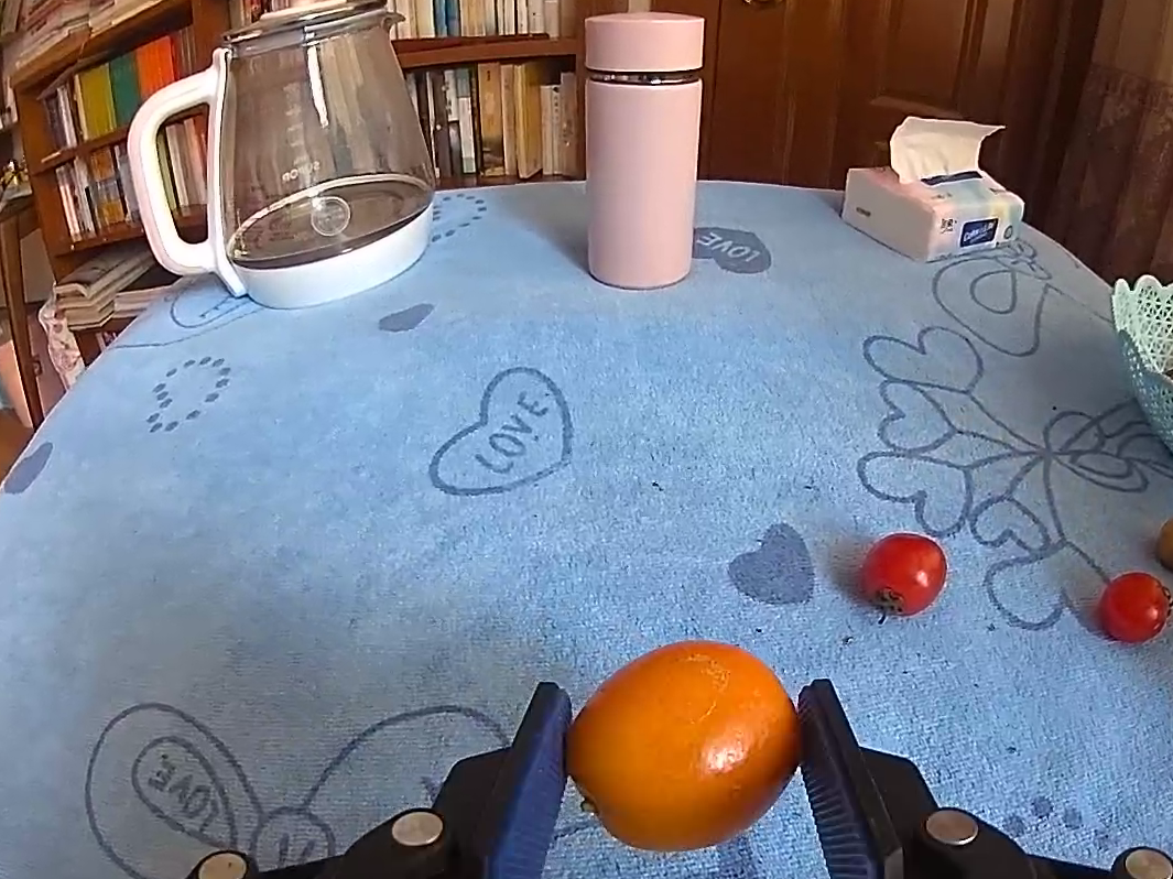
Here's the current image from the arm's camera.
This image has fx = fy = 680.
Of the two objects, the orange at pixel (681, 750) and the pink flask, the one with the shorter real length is the orange.
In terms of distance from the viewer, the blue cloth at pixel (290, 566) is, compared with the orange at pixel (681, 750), farther.
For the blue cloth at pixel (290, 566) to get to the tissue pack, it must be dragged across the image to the right.
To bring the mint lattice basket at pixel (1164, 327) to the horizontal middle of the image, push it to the left.
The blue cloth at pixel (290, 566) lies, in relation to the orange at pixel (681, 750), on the left side of it in the image.
